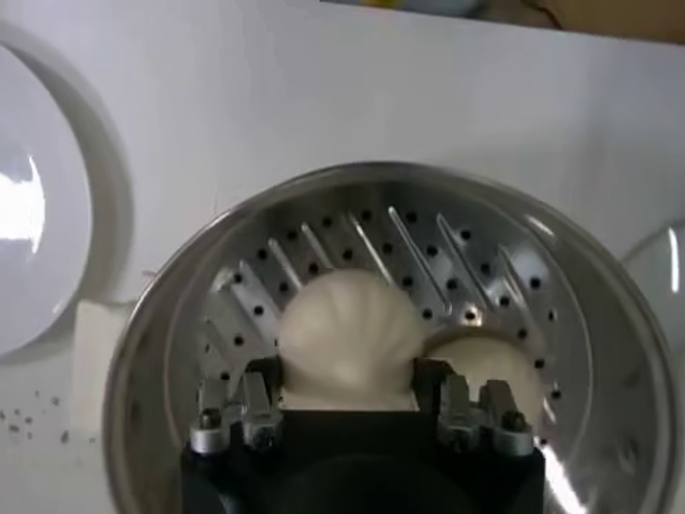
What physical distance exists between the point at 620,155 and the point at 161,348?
42.5 cm

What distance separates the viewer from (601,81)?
42.3cm

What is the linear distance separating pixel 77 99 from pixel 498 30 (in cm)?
38.3

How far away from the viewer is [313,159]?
16.73 inches

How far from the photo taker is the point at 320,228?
0.937 feet

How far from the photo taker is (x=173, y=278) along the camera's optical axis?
23.9 cm

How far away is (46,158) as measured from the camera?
408 mm

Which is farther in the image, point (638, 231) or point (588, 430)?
point (638, 231)

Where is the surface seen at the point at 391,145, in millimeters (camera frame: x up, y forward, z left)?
(101, 426, -44)

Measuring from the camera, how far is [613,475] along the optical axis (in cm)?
27.6

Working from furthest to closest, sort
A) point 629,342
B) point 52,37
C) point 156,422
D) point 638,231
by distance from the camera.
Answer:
point 638,231
point 52,37
point 156,422
point 629,342

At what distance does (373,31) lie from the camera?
41.1 centimetres

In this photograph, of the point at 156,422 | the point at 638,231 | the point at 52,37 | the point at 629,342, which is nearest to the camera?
the point at 629,342

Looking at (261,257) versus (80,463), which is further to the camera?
(80,463)

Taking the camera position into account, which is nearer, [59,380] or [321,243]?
[321,243]

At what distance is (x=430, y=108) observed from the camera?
0.42m

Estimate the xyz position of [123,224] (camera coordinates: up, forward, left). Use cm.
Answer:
(3.1, 42.9, 20.8)

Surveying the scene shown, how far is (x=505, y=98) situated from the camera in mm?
423

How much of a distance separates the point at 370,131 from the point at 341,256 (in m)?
0.18

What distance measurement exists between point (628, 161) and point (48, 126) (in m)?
0.53

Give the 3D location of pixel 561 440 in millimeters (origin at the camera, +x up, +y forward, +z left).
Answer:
(-123, 311, -146)

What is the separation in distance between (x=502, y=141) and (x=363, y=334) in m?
0.29

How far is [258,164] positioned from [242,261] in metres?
0.16
